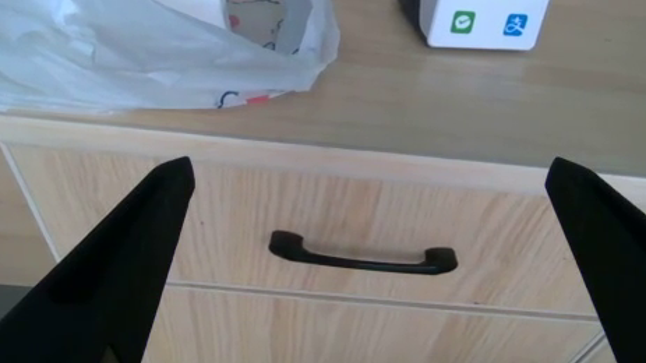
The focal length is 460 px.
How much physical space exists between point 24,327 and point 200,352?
333 millimetres

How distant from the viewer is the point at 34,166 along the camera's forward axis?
0.25 m

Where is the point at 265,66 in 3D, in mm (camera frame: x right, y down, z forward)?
(-27, -57, 234)

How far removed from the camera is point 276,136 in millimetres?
247

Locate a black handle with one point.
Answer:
(362,264)

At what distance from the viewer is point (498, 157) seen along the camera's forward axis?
0.858 ft

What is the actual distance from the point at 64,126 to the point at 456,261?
233 millimetres

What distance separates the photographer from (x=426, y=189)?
251mm

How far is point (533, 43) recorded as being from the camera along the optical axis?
0.34 metres

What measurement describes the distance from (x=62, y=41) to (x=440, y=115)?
20.8 centimetres

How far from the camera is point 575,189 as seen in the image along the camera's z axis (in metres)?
0.11

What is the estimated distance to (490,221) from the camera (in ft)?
0.85

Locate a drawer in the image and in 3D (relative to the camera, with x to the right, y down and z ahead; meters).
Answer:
[356,229], at (0.021, 0.029, 0.270)

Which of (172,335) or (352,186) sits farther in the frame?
(172,335)

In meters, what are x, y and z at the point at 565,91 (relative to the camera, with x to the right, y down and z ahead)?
(0.175, -0.064, 0.322)

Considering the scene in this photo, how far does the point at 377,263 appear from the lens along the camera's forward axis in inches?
11.07

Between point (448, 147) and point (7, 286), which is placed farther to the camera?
point (7, 286)
